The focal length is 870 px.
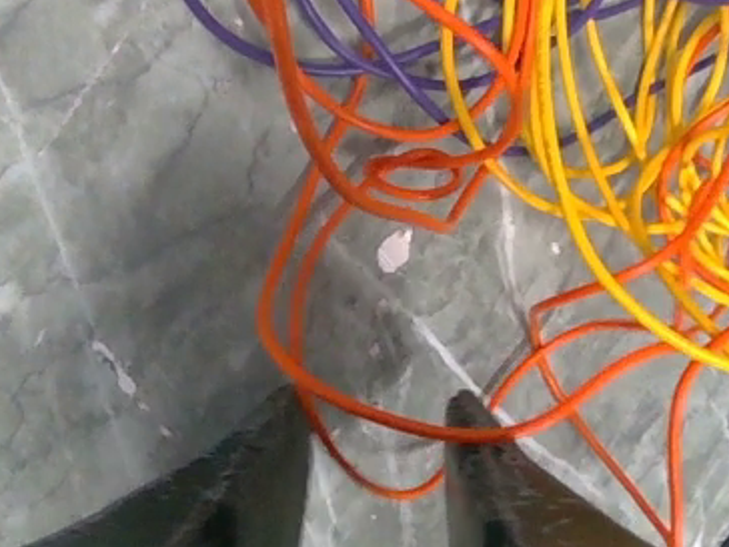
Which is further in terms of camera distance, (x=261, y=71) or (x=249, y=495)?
(x=261, y=71)

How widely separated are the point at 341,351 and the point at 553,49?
0.228ft

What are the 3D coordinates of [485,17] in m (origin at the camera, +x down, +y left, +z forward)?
(-0.046, -0.022, 0.156)

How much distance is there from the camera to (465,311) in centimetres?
16.7

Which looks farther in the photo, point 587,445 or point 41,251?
point 587,445

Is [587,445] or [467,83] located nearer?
[467,83]

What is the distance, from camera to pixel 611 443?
195mm

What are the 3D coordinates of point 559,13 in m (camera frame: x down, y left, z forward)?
(-0.044, -0.033, 0.146)

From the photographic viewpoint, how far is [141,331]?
13.7cm

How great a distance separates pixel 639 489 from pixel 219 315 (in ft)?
0.39

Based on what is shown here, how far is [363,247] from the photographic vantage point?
15.3cm

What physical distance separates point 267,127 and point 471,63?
0.132 feet

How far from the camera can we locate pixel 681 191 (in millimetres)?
170

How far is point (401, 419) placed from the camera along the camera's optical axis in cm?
15.6

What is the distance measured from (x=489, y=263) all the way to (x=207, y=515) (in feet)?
0.30

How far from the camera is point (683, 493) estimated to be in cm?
21.2

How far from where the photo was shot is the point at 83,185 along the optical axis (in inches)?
5.06
